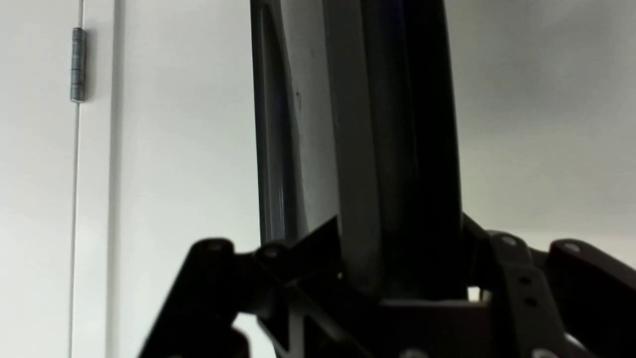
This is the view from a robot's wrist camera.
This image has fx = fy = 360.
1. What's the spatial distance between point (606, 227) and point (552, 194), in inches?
3.6 inches.
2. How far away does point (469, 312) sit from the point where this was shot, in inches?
3.7 inches.
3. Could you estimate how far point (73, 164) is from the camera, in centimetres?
60.9 centimetres.
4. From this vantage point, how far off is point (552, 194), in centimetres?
54.0 centimetres.
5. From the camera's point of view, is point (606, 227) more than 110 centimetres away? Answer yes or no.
No.
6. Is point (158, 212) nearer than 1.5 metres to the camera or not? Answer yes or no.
Yes.
